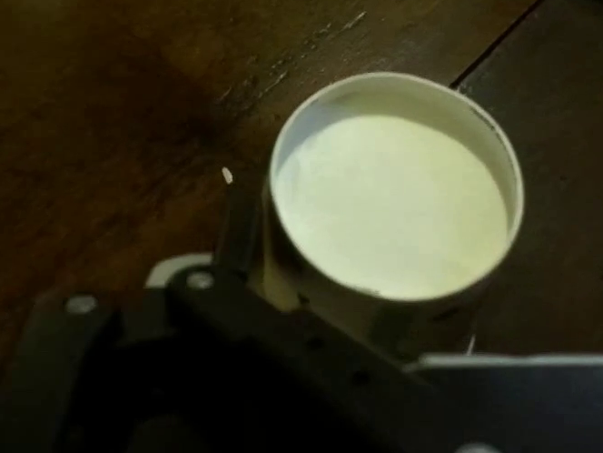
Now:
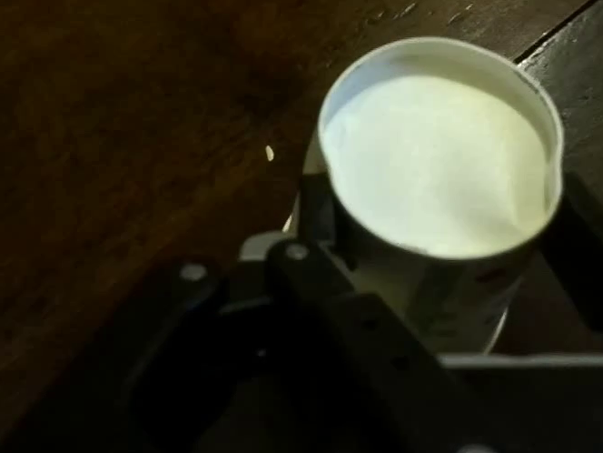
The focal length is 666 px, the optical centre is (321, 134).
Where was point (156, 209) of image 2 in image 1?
[95, 254]
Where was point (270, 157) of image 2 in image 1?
[228, 180]
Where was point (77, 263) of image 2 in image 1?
out of view
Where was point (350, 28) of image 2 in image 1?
[298, 41]
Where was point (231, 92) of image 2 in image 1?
[171, 116]
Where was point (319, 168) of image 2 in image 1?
moved
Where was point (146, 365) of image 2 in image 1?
on the gripper
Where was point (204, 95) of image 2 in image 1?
[140, 121]
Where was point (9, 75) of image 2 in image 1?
out of view
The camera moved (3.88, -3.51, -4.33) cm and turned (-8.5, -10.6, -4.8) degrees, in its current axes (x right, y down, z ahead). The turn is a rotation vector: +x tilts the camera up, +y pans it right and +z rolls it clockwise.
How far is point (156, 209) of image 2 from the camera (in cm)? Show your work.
Same point in image 1: (95, 254)
Lens distortion: small
Without the rotation = (95, 254) rotated by (8.5, 10.6, 4.8) degrees = (223, 138)
Disparity in y = 138 - 209 = -71 px
Pixels from centre = 138 - 134 = 4 px
Depth = (focal length * move down - pixels from centre * move ahead) / disparity = (666 * (-3.51) - 4 * (-4.33)) / (-71) = (-2337.66 - (-17.32)) / (-71) = -2320.34 / (-71) = 32.7 cm
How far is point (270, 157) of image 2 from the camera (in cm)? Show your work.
Same point in image 1: (228, 180)
Lens distortion: small
Without the rotation = (228, 180) rotated by (8.5, 10.6, 4.8) degrees = (353, 78)
Disparity in x = 353 - 270 = 83 px
Pixels from centre = 353 - 321 = 32 px
Depth = (focal length * move right - pixels from centre * move ahead) / disparity = (666 * 3.88 - 32 * (-4.33)) / 83 = (2584.08 - (-138.56)) / 83 = 2722.64 / 83 = 32.8 cm
